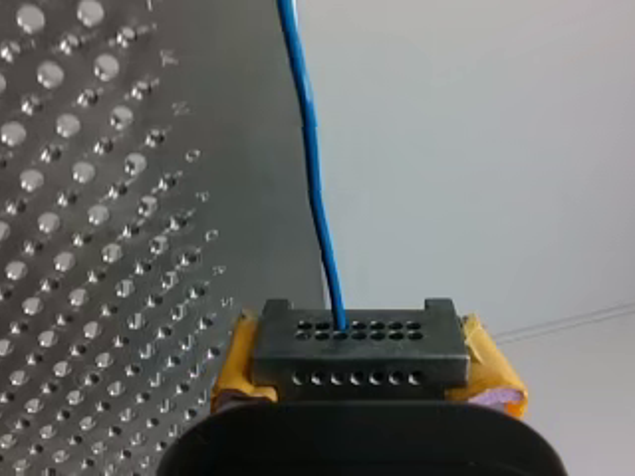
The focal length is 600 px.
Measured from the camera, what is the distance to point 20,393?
299 millimetres

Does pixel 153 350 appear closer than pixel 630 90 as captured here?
Yes

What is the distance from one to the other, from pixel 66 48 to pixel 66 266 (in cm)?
9.5

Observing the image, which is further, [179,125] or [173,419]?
[173,419]

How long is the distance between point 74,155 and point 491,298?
1.103m

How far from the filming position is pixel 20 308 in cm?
27.4

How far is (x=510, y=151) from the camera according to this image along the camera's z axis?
1063mm

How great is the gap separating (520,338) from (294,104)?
114.6cm

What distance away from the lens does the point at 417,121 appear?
0.997 meters

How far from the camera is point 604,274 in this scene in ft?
4.144

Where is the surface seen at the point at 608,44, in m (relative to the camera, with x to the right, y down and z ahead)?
(0.489, -0.325, 0.995)

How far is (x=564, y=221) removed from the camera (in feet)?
3.830

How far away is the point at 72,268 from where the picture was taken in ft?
0.883

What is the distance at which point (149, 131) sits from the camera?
24.5 centimetres

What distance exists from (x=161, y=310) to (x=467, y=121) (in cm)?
83.0

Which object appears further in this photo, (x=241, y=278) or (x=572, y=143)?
(x=572, y=143)

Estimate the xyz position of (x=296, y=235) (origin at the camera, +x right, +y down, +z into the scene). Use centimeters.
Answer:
(-1.0, -0.1, 28.3)

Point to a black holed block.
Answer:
(362, 348)
